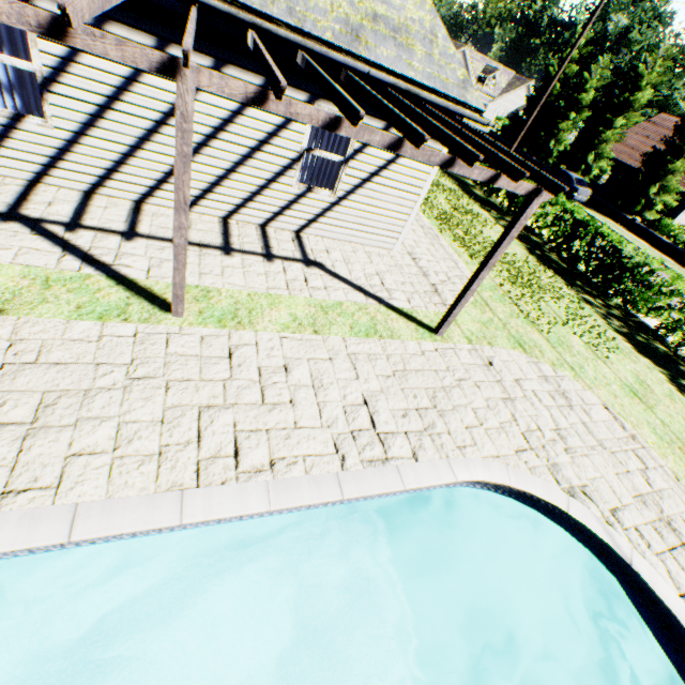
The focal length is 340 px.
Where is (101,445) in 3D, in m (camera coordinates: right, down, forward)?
(-2.43, 1.04, 3.45)

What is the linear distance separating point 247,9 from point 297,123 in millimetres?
1692

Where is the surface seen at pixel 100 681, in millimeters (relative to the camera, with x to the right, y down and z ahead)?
(-2909, 4064, 4109)

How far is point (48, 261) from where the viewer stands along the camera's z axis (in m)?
4.89

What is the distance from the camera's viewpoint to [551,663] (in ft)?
18.7

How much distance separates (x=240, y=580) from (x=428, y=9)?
1052 cm

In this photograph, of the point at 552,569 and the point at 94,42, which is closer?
the point at 94,42

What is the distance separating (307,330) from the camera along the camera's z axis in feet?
18.9

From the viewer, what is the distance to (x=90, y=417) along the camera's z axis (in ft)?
11.8

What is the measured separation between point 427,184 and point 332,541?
760 cm

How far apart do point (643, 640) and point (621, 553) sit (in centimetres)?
118

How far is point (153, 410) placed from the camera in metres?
3.88

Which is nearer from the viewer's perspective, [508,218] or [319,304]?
[319,304]

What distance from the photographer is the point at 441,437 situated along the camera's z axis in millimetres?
5074

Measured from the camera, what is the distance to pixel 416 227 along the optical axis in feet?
36.1

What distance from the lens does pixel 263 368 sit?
4844mm

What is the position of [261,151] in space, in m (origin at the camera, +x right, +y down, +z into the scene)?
(-1.55, -3.67, 6.59)

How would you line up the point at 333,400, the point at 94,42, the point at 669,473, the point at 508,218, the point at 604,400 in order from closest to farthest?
the point at 94,42
the point at 333,400
the point at 669,473
the point at 604,400
the point at 508,218

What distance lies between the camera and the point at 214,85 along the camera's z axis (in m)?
3.22

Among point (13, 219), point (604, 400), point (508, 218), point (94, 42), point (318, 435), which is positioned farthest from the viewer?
point (508, 218)

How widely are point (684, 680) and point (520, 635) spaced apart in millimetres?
2463

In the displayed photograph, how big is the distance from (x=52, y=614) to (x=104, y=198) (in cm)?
652

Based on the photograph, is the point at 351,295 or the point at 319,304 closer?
the point at 319,304
